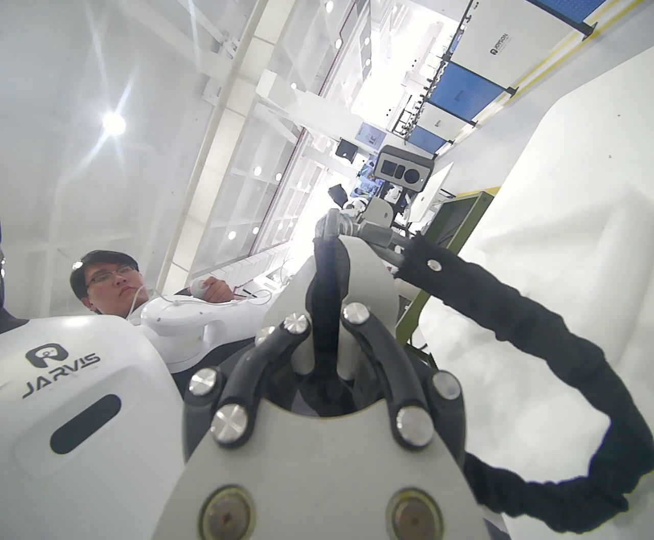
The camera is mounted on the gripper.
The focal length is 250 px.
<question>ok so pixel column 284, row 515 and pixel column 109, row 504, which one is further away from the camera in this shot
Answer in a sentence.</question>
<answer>That's pixel column 109, row 504.</answer>
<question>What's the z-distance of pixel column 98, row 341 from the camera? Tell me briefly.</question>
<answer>Depth: 27.2 centimeters.</answer>
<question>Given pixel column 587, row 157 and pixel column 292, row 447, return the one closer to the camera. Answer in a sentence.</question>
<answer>Pixel column 292, row 447 is nearer.</answer>
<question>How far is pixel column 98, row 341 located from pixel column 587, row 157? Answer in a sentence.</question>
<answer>It comes to 70.0 centimeters.</answer>
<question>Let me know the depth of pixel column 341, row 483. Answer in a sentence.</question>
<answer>I'd say 4.9 centimeters.</answer>
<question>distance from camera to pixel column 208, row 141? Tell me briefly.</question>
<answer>Estimated at 475.5 centimeters.</answer>
